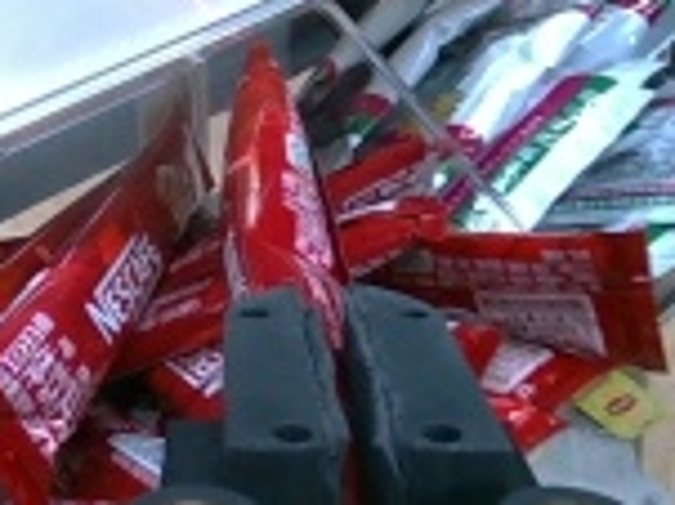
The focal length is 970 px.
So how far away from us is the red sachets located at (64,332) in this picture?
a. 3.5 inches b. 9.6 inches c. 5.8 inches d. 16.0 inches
c
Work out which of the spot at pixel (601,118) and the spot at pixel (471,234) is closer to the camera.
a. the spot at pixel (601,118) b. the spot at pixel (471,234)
b
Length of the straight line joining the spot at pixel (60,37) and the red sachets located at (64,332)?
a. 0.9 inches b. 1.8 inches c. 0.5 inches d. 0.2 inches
b
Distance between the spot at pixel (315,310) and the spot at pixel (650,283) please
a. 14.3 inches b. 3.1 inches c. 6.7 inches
b
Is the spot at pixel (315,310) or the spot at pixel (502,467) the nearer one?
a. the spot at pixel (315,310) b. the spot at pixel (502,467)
b
